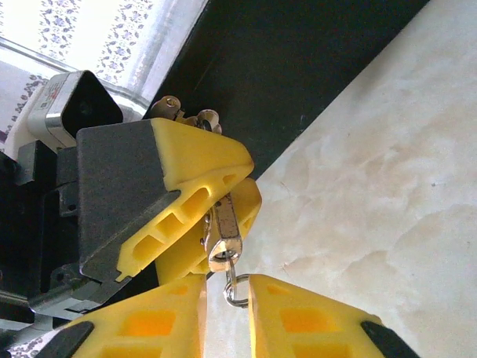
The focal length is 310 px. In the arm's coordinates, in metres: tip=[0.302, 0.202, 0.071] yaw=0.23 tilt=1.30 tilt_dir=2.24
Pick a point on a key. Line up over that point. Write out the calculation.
Key: at (224, 228)
Going straight down, the gripper lands at: (360, 310)
Error right in the picture ≈ -0.005 m
Error up in the picture ≈ 0.023 m
Picture right, in the arm's axes = (cos(yaw), sin(yaw)) = (cos(0.23), sin(0.23)) = (0.974, 0.228)
Picture up, in the arm's axes = (-sin(yaw), cos(yaw)) = (-0.228, 0.974)
Move = error right × picture right + error up × picture up = -0.005 × (0.974, 0.228) + 0.023 × (-0.228, 0.974) = (-0.010, 0.021) m
Target = tip + move = (0.302, 0.202) + (-0.010, 0.021) = (0.292, 0.223) m
Length of the move = √((-0.010)² + 0.021²) = 0.023 m
Lined up before moving (within 0.02 m)? 0.023 ≥ 0.02, so no
